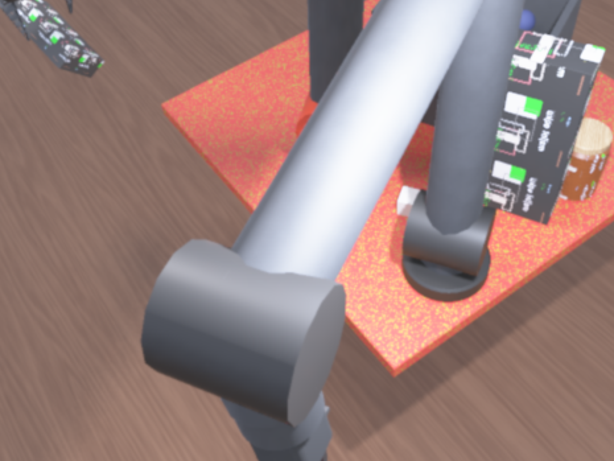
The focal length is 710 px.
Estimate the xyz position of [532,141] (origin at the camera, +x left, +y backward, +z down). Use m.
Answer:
(-0.333, -1.047, -0.130)

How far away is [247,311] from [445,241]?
0.599m

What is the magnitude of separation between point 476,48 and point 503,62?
43 mm

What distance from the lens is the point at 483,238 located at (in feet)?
3.258

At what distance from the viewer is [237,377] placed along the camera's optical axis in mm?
463

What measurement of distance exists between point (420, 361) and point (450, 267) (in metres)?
0.739

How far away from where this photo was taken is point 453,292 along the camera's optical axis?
1.065 m

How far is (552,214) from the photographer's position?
1.178 m

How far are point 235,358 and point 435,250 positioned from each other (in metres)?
0.611

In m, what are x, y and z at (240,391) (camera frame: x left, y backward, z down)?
(0.044, -0.471, 0.107)

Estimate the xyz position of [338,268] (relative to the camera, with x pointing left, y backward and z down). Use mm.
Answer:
(-23, -521, 28)

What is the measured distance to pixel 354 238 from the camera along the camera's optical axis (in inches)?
20.86

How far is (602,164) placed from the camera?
1.126m

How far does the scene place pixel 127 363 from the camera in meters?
1.787

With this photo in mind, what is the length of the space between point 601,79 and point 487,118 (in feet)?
2.072

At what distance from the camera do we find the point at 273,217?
0.507 m

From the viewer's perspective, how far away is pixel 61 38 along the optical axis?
1149 mm

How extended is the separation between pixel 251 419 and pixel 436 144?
1.691 feet
